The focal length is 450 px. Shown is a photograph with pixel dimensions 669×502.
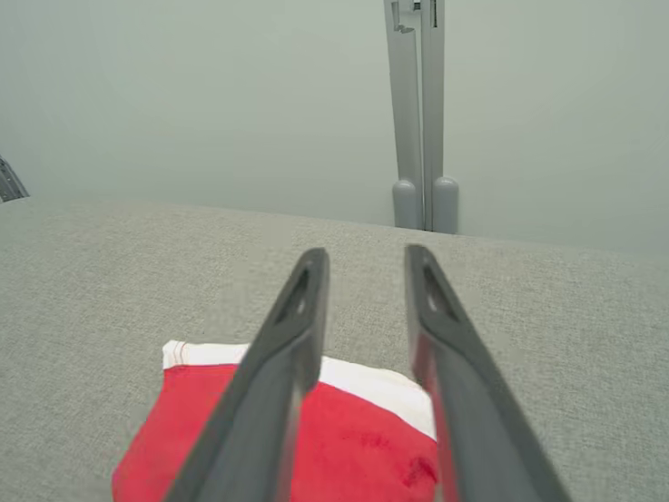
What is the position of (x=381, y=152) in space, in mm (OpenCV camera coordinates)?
(74, -156, 701)

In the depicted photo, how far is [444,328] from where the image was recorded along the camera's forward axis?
80mm

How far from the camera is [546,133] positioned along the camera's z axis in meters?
0.601

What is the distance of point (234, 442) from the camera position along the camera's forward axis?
0.205 ft

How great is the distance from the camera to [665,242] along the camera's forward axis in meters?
0.626

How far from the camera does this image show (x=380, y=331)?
0.320 m

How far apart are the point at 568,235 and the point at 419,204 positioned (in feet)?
0.767

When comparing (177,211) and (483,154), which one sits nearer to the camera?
(177,211)

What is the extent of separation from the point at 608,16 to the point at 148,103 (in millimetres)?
725

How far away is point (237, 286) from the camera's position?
0.381 metres

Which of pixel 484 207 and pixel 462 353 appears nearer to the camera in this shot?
pixel 462 353

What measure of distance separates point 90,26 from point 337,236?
0.627 metres

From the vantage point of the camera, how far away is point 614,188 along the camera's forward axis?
0.610 m

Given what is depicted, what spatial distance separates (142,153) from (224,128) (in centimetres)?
22.8

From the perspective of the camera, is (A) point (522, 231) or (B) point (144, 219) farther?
(A) point (522, 231)

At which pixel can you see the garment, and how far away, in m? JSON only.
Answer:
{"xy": [367, 461], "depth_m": 0.211}

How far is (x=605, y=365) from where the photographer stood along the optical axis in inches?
10.96

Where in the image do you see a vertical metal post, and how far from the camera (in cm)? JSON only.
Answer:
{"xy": [408, 79], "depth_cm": 61.6}

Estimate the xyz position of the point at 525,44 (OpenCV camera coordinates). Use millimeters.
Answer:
(238, -258, 539)
